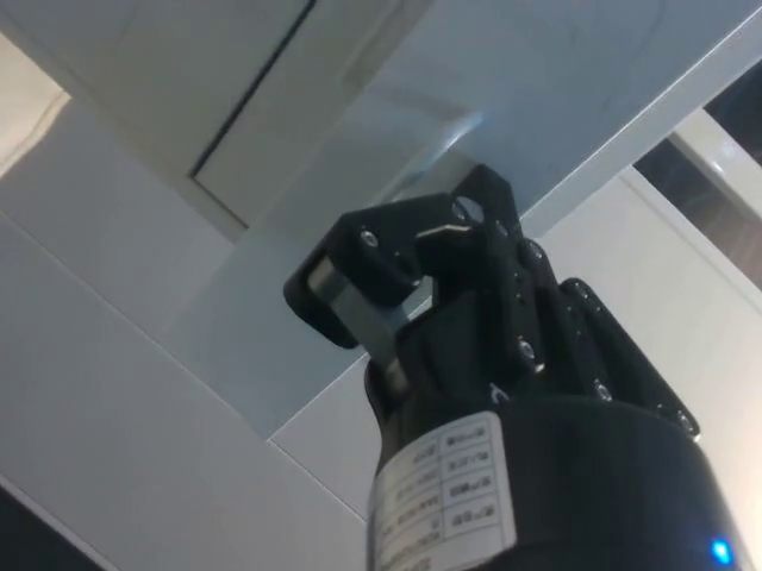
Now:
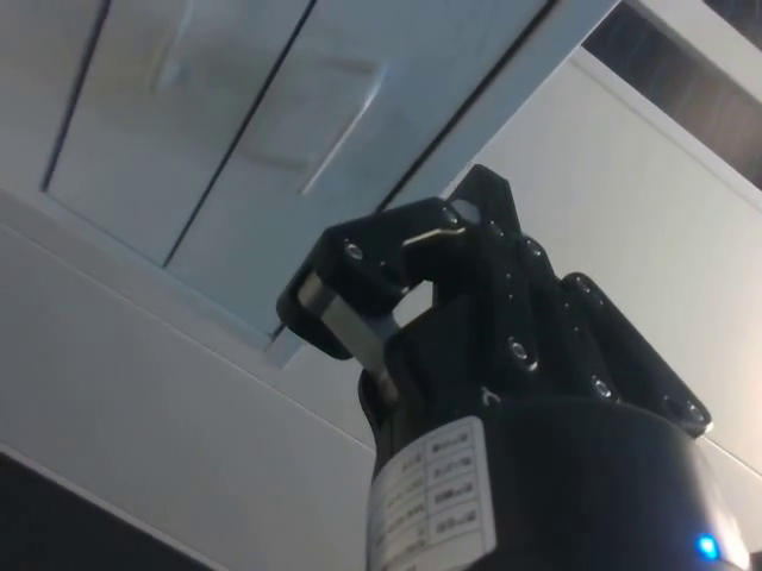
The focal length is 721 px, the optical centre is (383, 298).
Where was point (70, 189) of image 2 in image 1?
[217, 176]
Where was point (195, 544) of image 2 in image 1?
out of view
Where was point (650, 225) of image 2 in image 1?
[679, 338]
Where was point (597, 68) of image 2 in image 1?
[641, 183]
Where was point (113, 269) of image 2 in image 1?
[152, 313]
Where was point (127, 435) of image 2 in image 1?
[132, 485]
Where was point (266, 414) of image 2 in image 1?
[275, 480]
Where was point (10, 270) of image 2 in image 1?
[51, 302]
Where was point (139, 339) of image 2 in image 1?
[164, 387]
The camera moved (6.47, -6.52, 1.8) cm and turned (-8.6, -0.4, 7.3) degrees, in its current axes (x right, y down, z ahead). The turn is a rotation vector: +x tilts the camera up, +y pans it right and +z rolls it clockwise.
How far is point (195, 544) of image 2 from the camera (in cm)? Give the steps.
In image 1: out of view, so can't triangulate
Depth ~ 149.1 cm
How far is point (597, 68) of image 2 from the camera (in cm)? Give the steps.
In image 1: (641, 183)
Lens distortion: small
With the camera's turn undone = (641, 183) rotated by (8.6, 0.4, -7.3) degrees = (633, 34)
Parallax in x = 633 - 597 = 36 px
Pixels from centre = 633 - 383 = 250 px
Depth = (focal length * move right - pixels from centre * move ahead) / parallax = (721 * 6.47 - 250 * 1.8) / 36 = (4664.87 - 450) / 36 = 4214.87 / 36 = 117.1 cm
